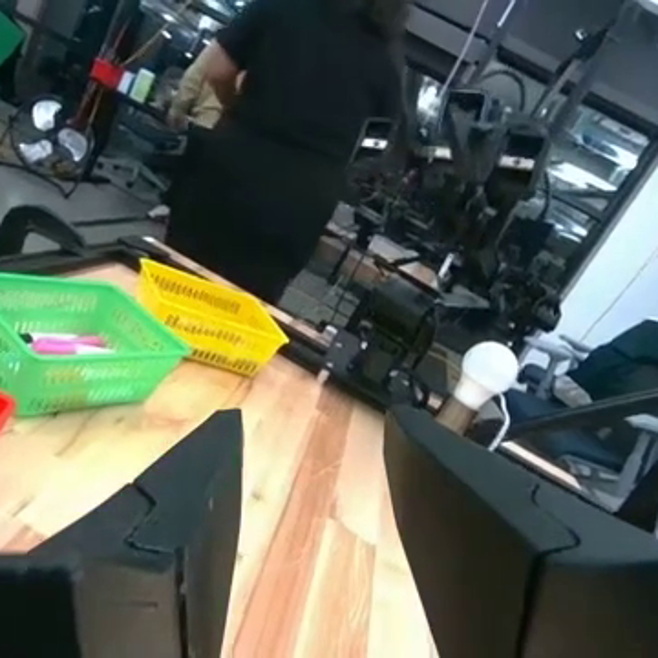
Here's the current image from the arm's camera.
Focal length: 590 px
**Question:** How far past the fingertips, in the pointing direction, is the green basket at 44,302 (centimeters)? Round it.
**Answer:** ~36 centimeters

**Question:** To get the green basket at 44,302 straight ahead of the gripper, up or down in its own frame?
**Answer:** down

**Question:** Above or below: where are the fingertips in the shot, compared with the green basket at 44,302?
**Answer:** below

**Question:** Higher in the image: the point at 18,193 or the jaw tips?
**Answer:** the point at 18,193

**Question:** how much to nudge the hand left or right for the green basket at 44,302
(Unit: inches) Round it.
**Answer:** 7 inches left

